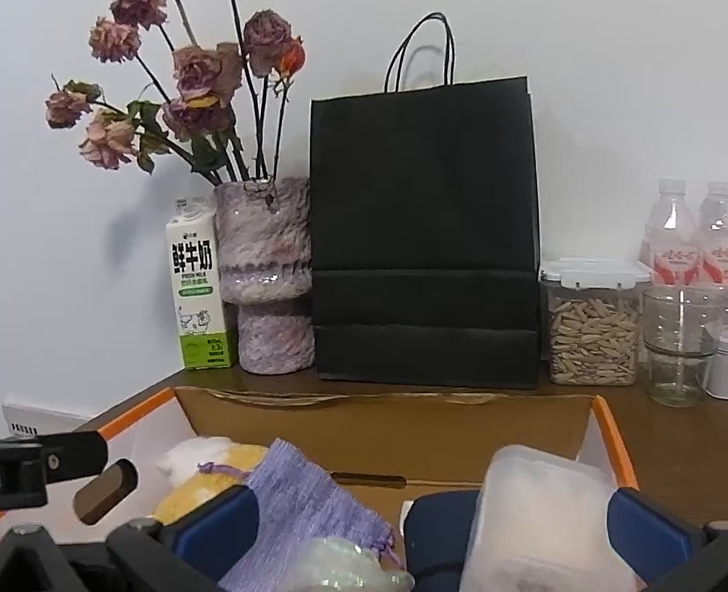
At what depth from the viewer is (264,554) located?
0.852ft

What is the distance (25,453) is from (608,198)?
2.004 ft

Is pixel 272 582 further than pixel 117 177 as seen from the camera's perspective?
No

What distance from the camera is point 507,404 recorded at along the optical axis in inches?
13.26

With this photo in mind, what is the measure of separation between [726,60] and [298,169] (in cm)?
57.3

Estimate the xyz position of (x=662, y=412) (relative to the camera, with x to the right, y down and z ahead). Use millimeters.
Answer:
(278, 105, 437)

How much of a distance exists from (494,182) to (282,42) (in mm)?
264

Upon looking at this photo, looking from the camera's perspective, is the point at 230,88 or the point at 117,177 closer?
the point at 230,88

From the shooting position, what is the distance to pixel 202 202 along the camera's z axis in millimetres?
698

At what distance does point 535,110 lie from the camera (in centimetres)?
59.2

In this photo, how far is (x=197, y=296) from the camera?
0.695 meters

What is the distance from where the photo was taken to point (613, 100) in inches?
21.88

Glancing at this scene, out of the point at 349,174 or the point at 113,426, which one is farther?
the point at 349,174

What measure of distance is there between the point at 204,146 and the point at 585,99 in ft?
1.509

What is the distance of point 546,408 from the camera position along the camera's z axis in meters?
0.330

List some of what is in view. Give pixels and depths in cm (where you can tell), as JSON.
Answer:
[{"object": "glass", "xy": [680, 348]}, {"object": "purple cloth pouch", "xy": [298, 507], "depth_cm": 28.5}, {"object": "clear plastic container", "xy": [539, 550]}, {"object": "seed jar", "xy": [593, 327], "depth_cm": 51.1}]

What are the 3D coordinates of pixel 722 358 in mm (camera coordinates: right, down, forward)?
(354, 53, 445)

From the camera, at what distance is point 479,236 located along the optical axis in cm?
53.4
